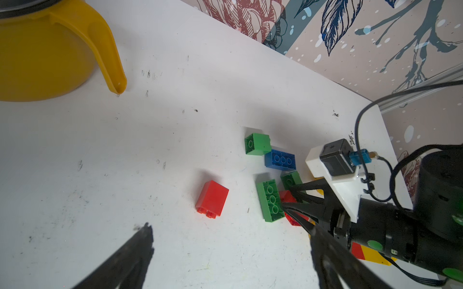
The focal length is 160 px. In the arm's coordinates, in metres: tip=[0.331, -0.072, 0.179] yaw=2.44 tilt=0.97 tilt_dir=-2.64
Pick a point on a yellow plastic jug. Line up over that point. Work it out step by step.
Yellow plastic jug: at (57, 35)
Spot straight below the gripper: (176, 224)
Error right in the image ≈ -0.147 m
Error up in the image ≈ 0.155 m
Image right, in the arm's axes = (cos(yaw), sin(yaw)) = (cos(2.44), sin(2.44)) = (-0.764, 0.645)
Image up, in the arm's axes = (-sin(yaw), cos(yaw)) = (-0.645, -0.764)
Move = error right × image right + error up × image up = -0.147 × (-0.764, 0.645) + 0.155 × (-0.645, -0.764) = (0.012, -0.213) m
New position = tip + move = (0.331, -0.072) + (0.012, -0.213) = (0.343, -0.285) m
Length of the move = √(0.012² + (-0.213)²) = 0.213 m
Already lined up (within 0.02 m)? 0.213 ≥ 0.02, so no
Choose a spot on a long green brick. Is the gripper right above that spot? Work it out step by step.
Long green brick: at (267, 191)
Spot straight below the gripper: (176, 224)
Error right in the image ≈ 0.154 m
Error up in the image ≈ 0.049 m
Image right, in the arm's axes = (cos(yaw), sin(yaw)) = (cos(2.44), sin(2.44)) = (-0.764, 0.645)
Image up, in the arm's axes = (-sin(yaw), cos(yaw)) = (-0.645, -0.764)
Move = error right × image right + error up × image up = 0.154 × (-0.764, 0.645) + 0.049 × (-0.645, -0.764) = (-0.149, 0.062) m
New position = tip + move = (0.331, -0.072) + (-0.149, 0.062) = (0.182, -0.010) m
Length of the move = √((-0.149)² + 0.062²) = 0.161 m
Lined up (within 0.02 m)? 0.161 ≥ 0.02, so no
